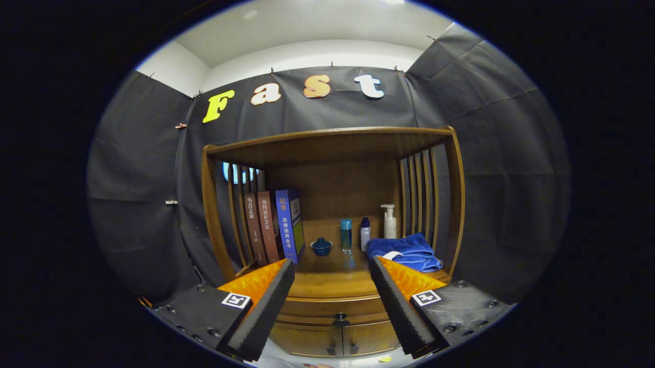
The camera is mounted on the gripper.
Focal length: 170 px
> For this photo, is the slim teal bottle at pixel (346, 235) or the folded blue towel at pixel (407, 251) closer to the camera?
folded blue towel
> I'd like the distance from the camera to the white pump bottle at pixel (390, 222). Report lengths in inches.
22.3
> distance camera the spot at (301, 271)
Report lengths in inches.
19.7
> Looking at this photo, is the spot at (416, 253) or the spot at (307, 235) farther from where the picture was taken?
spot at (307, 235)
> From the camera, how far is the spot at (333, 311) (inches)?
12.8
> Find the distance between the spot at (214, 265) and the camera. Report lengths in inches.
37.3
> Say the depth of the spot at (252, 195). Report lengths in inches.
18.5
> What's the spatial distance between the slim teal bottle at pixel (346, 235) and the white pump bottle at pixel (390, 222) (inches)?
6.5
